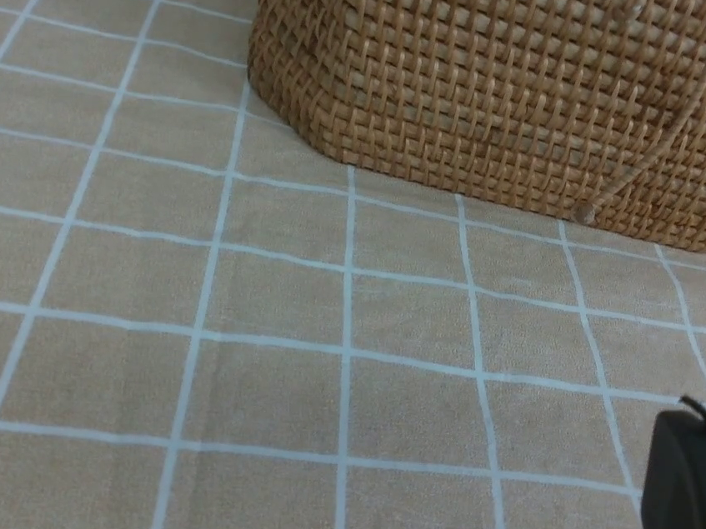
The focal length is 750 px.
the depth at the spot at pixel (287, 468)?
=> 21.2 cm
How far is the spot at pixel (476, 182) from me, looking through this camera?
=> 31.5 cm
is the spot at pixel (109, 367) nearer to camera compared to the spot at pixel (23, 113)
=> Yes
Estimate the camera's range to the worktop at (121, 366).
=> 22.2 cm
